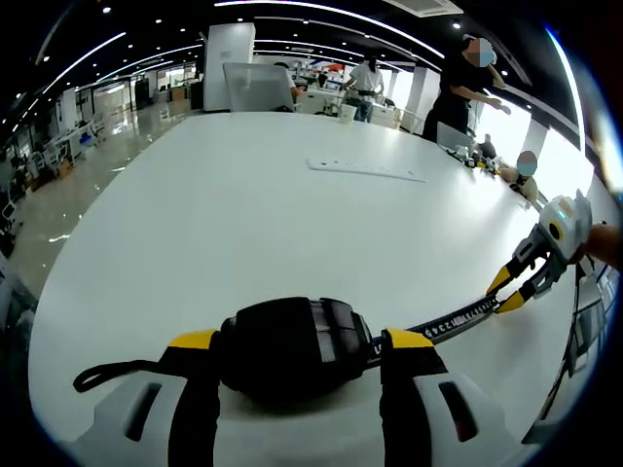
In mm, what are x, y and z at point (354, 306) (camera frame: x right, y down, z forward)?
(47, 68, 188)

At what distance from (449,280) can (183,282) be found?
0.32 m

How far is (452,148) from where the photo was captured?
3.180 ft

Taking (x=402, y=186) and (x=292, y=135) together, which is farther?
(x=292, y=135)

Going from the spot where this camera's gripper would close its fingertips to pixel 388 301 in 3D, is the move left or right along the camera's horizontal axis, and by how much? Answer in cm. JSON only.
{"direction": "right", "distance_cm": 8.2}

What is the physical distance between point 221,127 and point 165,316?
2.124 ft

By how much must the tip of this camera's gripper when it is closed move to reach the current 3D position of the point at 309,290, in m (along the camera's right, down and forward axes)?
(-0.001, -0.006, 0.081)

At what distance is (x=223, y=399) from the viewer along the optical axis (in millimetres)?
109

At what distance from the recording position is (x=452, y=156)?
84.3cm

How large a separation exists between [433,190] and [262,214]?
16.24 inches

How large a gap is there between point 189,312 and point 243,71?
111.1 centimetres

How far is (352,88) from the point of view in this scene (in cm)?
224.5

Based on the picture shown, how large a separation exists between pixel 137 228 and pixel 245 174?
0.21 metres

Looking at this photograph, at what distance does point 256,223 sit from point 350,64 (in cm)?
659.8

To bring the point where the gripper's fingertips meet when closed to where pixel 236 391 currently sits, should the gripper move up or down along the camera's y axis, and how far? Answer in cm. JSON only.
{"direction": "down", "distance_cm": 5.9}

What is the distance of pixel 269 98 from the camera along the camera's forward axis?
36.28 inches

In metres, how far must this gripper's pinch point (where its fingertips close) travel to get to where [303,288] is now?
0.08

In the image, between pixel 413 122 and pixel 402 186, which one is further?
pixel 413 122

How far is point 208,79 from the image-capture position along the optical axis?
9.577 ft

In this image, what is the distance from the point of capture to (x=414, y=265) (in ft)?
0.78

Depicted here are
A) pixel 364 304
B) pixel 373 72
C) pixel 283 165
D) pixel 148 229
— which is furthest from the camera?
pixel 373 72

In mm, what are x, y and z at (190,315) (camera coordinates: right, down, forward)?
(-107, 73, 157)

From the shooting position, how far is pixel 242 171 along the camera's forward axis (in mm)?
354

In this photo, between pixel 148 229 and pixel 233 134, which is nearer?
pixel 148 229

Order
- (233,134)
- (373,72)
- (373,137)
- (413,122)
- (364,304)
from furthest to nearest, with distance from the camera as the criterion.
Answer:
1. (413,122)
2. (373,72)
3. (373,137)
4. (233,134)
5. (364,304)

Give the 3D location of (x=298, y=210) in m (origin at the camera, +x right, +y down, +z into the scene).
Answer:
(-0.012, -0.036, 0.285)

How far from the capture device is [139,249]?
0.20m
